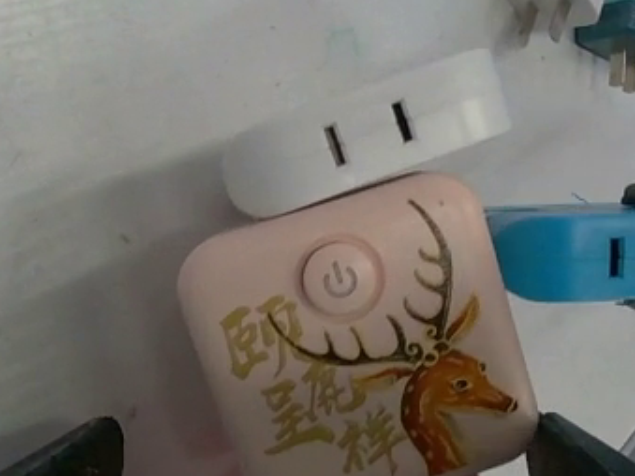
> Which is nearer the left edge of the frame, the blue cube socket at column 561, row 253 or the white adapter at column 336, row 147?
the white adapter
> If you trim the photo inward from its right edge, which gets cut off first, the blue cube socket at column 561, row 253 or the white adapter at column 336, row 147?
the blue cube socket
